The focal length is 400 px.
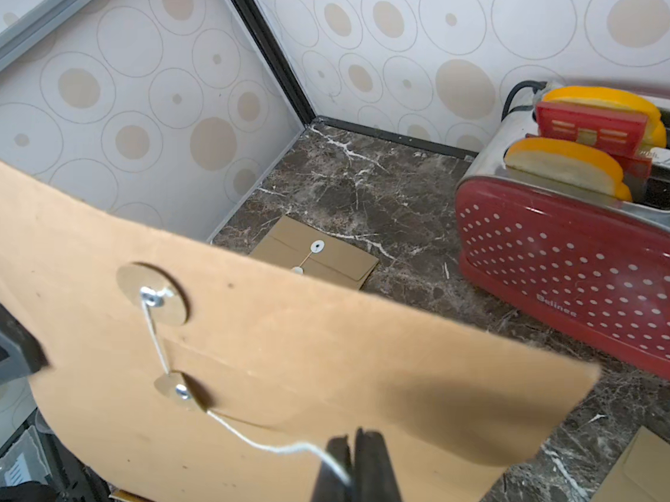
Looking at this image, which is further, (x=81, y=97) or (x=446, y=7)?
(x=81, y=97)

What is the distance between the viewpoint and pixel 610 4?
0.39 meters

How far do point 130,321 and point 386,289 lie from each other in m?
0.48

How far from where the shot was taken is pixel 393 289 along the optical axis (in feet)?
1.93

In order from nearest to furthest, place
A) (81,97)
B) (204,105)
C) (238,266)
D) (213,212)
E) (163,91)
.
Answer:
(238,266) → (81,97) → (163,91) → (204,105) → (213,212)

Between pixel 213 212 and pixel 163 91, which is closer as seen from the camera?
pixel 163 91

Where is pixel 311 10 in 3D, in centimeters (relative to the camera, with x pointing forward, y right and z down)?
(69.1, -4.1, -40.3)

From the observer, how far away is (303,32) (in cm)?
75.6

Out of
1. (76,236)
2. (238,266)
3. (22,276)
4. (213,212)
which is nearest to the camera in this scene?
(238,266)

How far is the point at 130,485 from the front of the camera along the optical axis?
0.28 m

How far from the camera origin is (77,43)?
0.63 metres

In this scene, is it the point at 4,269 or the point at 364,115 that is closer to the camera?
the point at 4,269

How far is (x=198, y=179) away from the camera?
849mm

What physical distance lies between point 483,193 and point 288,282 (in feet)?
1.11

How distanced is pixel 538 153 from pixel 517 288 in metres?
0.18

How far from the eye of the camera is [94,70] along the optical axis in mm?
660

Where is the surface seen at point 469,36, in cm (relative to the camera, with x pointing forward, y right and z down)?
(53.2, 19.0, -28.1)

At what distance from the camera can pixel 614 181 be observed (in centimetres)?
30.4

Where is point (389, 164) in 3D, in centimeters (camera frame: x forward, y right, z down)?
(73.2, 10.4, -15.2)

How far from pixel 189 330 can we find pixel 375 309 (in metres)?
0.07

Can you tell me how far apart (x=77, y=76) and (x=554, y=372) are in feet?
2.58

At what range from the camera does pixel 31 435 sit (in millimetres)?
743

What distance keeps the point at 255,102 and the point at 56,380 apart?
768mm
